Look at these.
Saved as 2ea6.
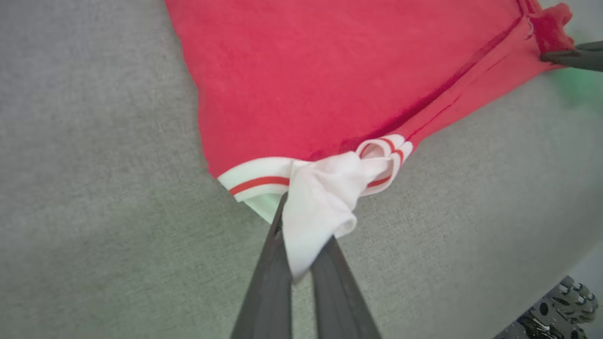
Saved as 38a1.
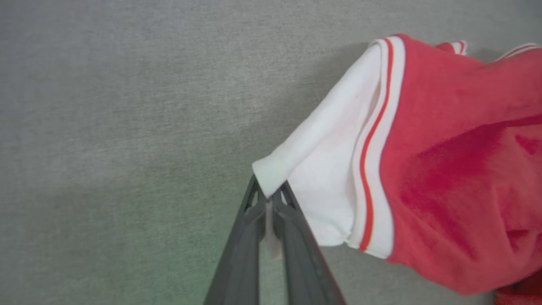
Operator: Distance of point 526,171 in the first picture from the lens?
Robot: The camera is 0.184 m from point 526,171 in the first picture.
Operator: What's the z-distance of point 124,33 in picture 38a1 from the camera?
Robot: 0.146 m.
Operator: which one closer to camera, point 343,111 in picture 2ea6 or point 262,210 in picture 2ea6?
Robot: Point 262,210 in picture 2ea6 is closer to the camera.
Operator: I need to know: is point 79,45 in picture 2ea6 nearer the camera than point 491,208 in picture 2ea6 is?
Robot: yes
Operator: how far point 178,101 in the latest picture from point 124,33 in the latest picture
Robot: Somewhere around 0.068 m.
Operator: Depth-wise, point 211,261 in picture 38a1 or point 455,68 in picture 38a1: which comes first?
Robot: Point 211,261 in picture 38a1 is closer to the camera.
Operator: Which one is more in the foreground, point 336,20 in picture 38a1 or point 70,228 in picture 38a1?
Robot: The closer one is point 70,228 in picture 38a1.
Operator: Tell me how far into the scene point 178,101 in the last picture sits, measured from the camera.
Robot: The camera is 0.141 m from point 178,101 in the last picture.
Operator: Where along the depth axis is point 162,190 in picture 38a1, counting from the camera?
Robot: Close to 0.128 m.
